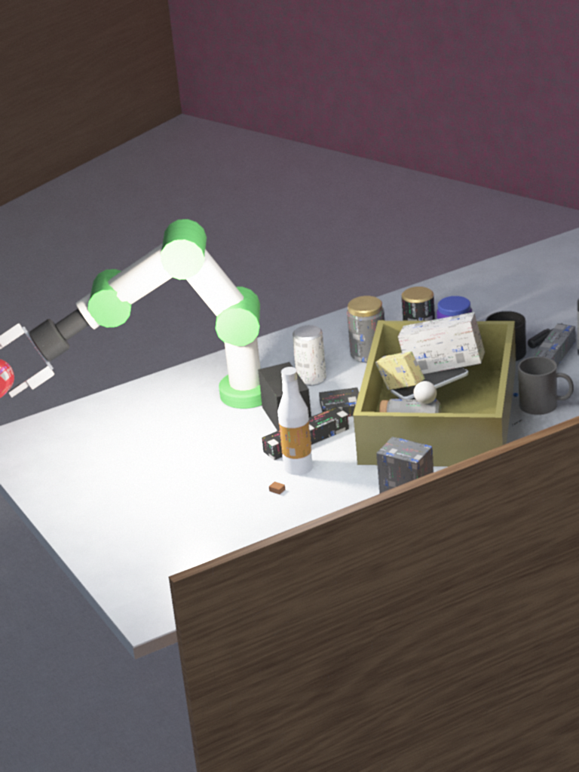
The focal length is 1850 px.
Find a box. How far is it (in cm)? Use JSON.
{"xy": [443, 343], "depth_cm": 395.1}
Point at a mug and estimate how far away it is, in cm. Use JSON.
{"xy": [540, 385], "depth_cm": 388.5}
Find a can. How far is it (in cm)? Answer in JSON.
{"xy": [309, 354], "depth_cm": 406.5}
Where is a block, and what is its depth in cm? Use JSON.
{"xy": [277, 488], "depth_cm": 374.2}
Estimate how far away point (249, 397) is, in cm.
402.9
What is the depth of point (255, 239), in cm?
693.1
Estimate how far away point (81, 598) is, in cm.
507.6
